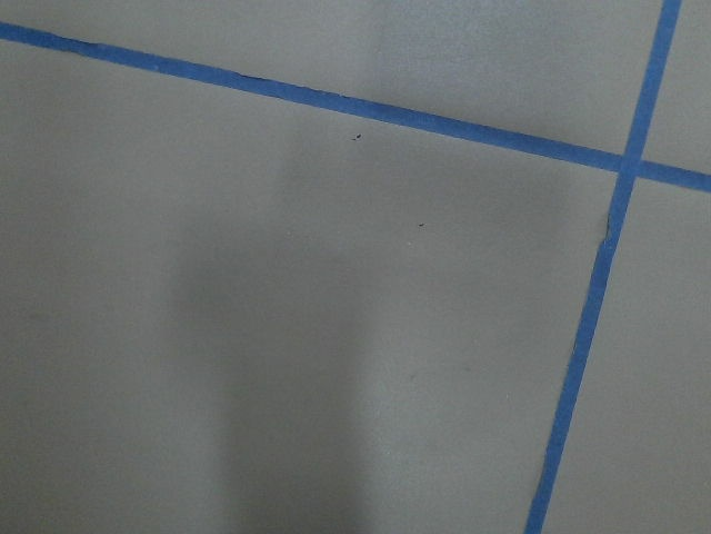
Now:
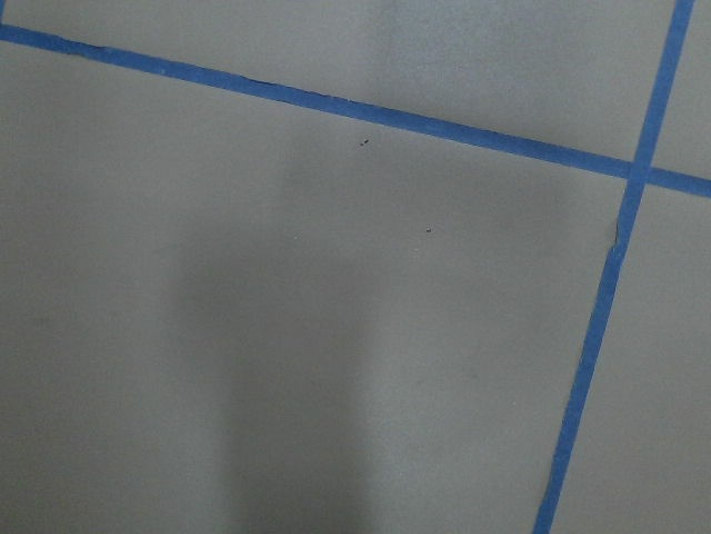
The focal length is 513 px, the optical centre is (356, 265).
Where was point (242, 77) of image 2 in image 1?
[235, 73]
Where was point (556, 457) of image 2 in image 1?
[548, 449]
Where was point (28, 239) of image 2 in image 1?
[22, 236]
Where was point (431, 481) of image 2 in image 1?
[425, 473]
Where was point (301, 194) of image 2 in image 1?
[294, 189]
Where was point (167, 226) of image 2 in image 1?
[160, 222]
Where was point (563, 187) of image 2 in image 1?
[554, 180]
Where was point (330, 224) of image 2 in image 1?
[323, 218]
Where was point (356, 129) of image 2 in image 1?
[348, 124]
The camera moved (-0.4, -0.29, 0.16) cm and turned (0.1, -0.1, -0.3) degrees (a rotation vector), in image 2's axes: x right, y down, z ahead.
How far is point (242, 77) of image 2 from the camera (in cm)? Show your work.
Same point in image 1: (235, 73)
Lens distortion: small
Without the rotation = (235, 73) rotated by (-0.1, 0.1, 0.3) degrees = (237, 73)
Disparity in x = 237 - 242 = -5 px, too small to triangulate
Estimated depth ≈ 31.0 cm
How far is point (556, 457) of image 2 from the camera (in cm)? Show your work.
Same point in image 1: (548, 449)
Lens distortion: small
Without the rotation = (548, 449) rotated by (-0.1, 0.1, 0.3) degrees = (548, 451)
Disparity in x = 548 - 556 = -8 px, too small to triangulate
Estimated depth ≈ 31.2 cm
